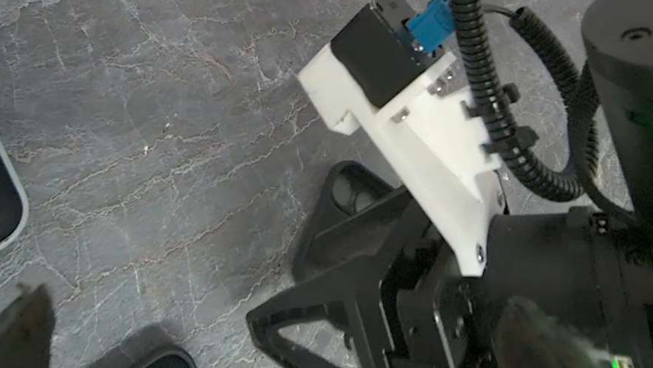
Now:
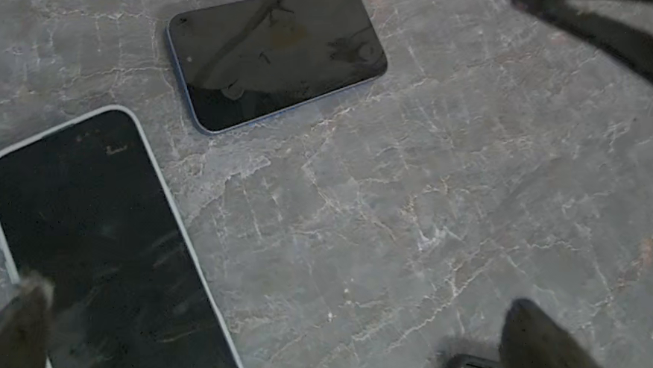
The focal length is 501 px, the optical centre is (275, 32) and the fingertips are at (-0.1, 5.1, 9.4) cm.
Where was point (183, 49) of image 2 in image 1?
out of view
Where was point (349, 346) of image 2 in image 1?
[168, 179]
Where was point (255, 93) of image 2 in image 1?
out of view
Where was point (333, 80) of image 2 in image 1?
out of view
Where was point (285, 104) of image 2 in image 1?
out of view
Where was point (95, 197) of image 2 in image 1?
out of view
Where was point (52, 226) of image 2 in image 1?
out of view
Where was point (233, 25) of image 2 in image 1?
out of view
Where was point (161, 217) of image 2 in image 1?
out of view
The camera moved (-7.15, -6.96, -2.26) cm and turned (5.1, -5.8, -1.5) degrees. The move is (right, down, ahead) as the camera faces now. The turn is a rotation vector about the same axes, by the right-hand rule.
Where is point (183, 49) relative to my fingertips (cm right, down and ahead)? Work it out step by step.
In image 1: out of view, so can't triangulate
Depth ~ 29.0 cm
Right of the camera = (x - centre x) * depth / focal length = (183 - 275) * 29.0 / 501 = -5.3 cm
Down from the camera = (y - centre y) * depth / focal length = (49 - 32) * 29.0 / 501 = 1.0 cm
Offset = (right, down, depth) - fingertips = (-5.3, 1.0, 29.0) - (-0.1, 5.1, 9.4) = (-5.2, -4.1, 19.6) cm
Is that point where the fingertips would close? no
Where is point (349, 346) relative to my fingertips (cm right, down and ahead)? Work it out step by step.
In image 1: (168, 179)
Lens distortion: small
Without the rotation = (168, 179) rotated by (-5.1, 5.8, 1.5) degrees = (213, 224)
Parallax in x = 213 - 349 = -136 px
Pixels from centre = 213 - 275 = -62 px
Depth = (focal length * move right - pixels from centre * move ahead) / parallax = (501 * (-7.15) - (-62) * (-2.26)) / (-136) = (-3582.15 - 140.12) / (-136) = -3722.27 / (-136) = 27.4 cm
Right of the camera ~ 4.0 cm
Down from the camera ~ 16.1 cm
Offset = (right, down, depth) - fingertips = (4.0, 16.1, 27.4) - (-0.1, 5.1, 9.4) = (4.1, 11.0, 18.0) cm
Is that point where the fingertips would close? no
